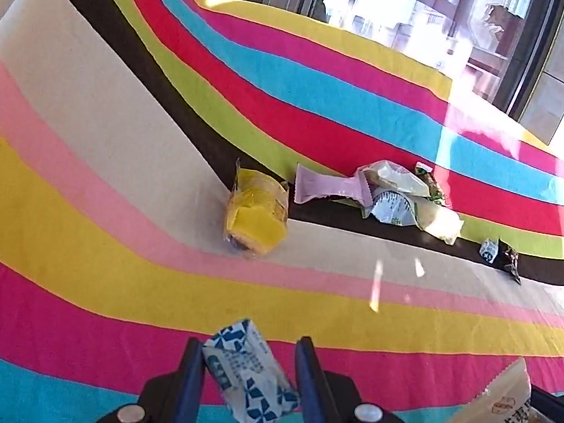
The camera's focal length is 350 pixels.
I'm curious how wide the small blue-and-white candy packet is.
2.1 centimetres
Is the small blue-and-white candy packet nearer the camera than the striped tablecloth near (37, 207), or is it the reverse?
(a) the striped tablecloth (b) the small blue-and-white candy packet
b
